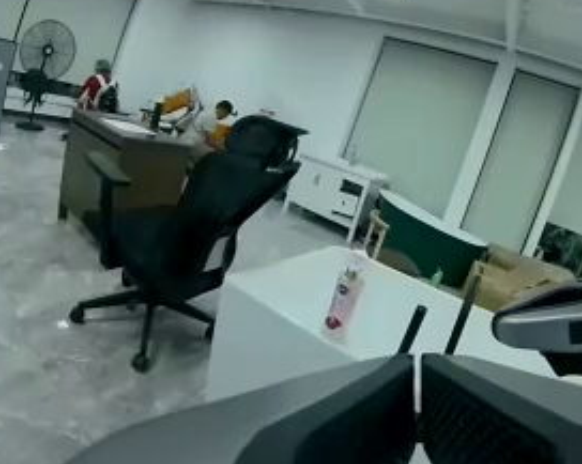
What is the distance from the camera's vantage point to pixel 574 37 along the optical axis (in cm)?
200.8

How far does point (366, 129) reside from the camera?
3.854 meters

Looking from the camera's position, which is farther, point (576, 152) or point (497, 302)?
point (576, 152)

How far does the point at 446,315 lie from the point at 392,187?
283.4 centimetres

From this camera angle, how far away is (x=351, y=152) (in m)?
3.965

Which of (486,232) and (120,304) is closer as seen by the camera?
(120,304)

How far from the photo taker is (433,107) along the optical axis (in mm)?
3352

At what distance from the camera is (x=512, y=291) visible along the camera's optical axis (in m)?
1.827

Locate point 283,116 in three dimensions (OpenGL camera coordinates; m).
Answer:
(-0.158, 1.576, -4.434)

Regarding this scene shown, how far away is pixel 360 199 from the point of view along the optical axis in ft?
11.245

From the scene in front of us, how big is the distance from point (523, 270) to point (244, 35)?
506.4 centimetres

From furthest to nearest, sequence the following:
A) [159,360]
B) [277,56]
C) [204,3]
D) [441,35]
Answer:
[204,3] → [277,56] → [441,35] → [159,360]

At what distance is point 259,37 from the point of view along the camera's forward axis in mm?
4616

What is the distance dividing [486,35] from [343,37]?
1900mm

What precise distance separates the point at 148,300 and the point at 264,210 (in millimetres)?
2408

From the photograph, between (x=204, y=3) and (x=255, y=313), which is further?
(x=204, y=3)

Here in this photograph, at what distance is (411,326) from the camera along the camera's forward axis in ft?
2.363

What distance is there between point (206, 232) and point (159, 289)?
0.288m

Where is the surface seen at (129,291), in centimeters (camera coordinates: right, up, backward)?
(-74.1, -27.0, -152.5)

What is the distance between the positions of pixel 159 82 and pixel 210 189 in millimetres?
5642

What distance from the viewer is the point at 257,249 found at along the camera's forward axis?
2.799 metres

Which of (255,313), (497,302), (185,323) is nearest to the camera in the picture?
(255,313)

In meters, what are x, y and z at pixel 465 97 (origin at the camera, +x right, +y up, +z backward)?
(1.904, 1.572, -3.118)
